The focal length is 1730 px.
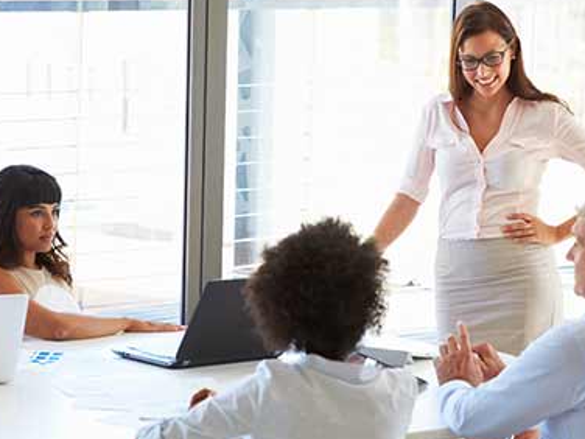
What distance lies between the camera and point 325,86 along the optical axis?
18.3 feet

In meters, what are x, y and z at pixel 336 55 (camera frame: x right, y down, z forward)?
(0.14, -0.53, 5.59)

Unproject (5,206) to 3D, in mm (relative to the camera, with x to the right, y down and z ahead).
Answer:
(-666, -31, 4001)

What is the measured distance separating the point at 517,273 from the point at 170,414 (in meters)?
1.46

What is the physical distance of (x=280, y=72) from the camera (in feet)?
17.9

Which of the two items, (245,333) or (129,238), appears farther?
(129,238)

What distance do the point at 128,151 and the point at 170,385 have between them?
5.65 ft

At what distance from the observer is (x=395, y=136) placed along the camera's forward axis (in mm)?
5851

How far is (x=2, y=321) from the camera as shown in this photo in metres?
3.41

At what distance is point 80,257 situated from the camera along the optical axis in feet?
16.8

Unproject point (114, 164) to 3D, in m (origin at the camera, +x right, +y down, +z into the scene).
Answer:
(-0.53, -0.16, 5.12)

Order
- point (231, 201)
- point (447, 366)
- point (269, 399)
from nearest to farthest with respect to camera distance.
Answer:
point (269, 399) → point (447, 366) → point (231, 201)

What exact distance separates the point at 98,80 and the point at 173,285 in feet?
2.28

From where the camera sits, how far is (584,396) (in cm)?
317

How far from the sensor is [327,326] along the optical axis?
9.54 feet

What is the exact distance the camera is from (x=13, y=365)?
3490 mm

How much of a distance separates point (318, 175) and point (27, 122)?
1133 mm

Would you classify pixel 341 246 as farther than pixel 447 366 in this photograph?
No

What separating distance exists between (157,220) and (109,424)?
6.80 feet

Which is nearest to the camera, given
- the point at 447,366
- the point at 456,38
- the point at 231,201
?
the point at 447,366

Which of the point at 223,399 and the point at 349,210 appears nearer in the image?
the point at 223,399

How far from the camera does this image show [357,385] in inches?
114

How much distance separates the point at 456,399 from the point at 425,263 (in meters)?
2.81
